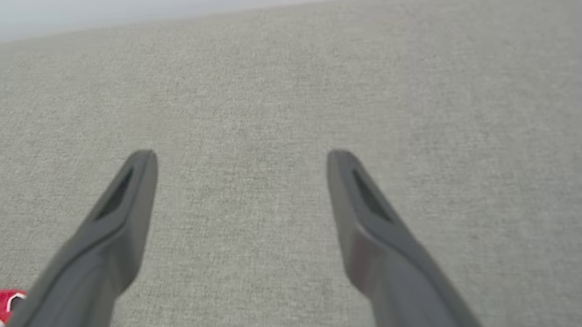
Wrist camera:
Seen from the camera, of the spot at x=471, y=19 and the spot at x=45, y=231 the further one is the spot at x=471, y=19.
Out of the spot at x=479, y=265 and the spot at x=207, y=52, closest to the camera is the spot at x=479, y=265.
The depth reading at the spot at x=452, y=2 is 38 centimetres.
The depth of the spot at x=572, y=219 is 24 centimetres.
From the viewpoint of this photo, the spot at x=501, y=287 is 22 centimetres away.
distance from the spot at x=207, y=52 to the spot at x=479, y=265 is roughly 27 centimetres
